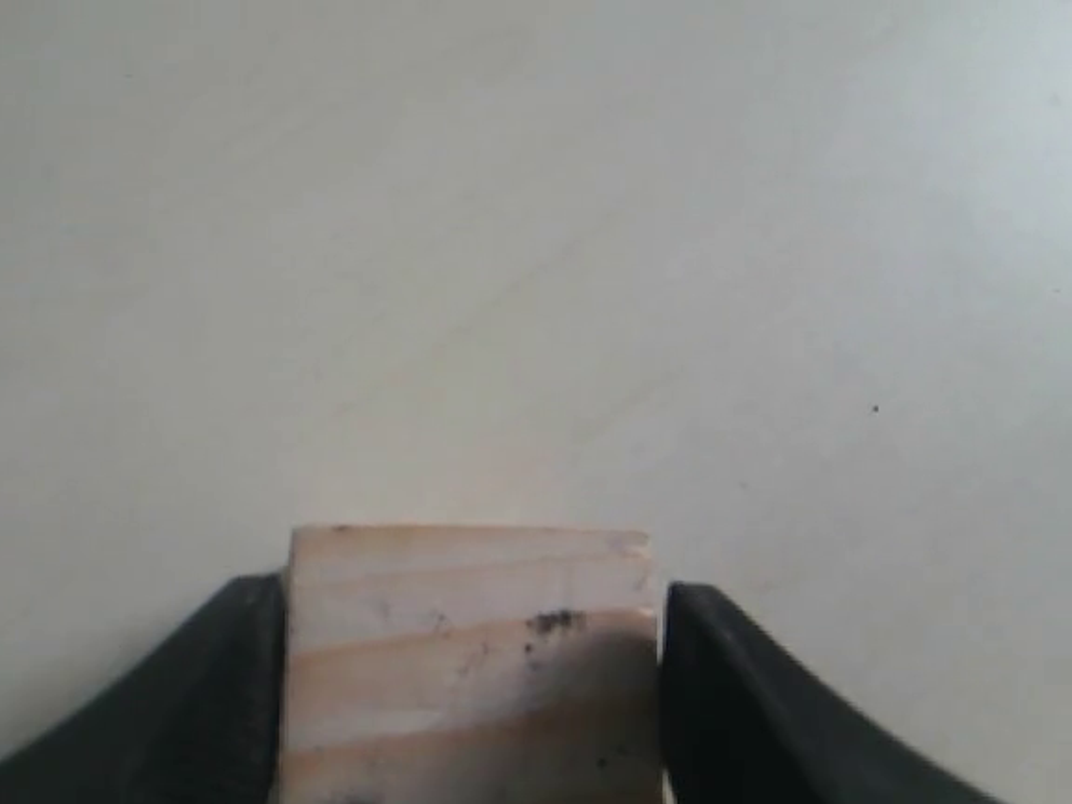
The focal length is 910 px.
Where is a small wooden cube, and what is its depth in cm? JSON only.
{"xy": [471, 698], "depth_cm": 10.4}
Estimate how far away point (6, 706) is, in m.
0.152
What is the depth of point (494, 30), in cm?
19.6
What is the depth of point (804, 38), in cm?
20.8
